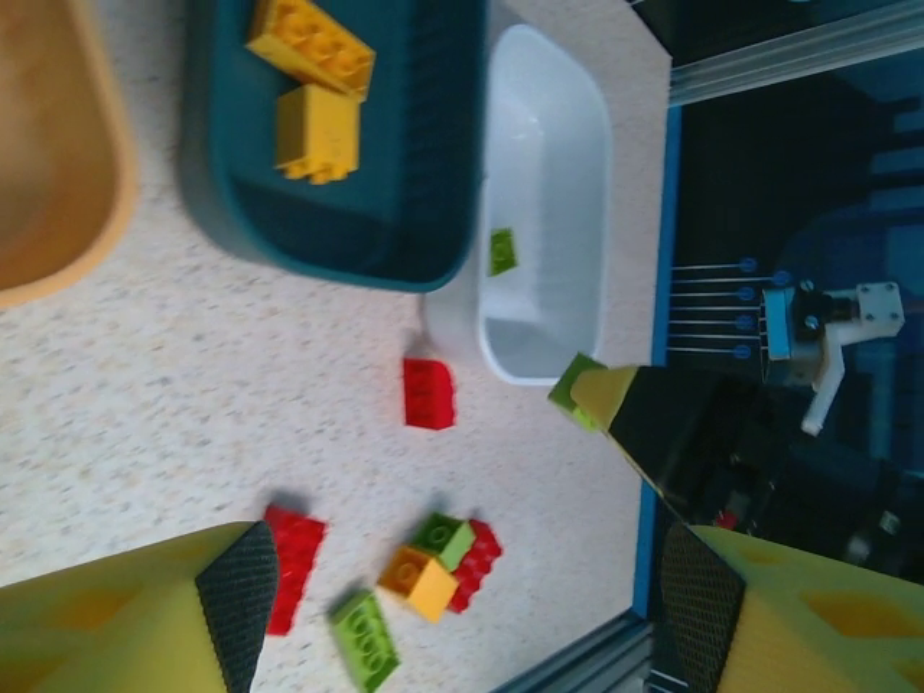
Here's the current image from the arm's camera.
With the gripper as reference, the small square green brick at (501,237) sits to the right.
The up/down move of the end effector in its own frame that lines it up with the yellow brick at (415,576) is 9.1 in down.
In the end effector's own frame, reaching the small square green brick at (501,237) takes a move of 0.9 in to the right, 1.9 in down and 13.9 in forward.
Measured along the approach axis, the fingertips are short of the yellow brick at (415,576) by 7.6 in.
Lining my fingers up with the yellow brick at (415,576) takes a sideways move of 1.4 in to the left.
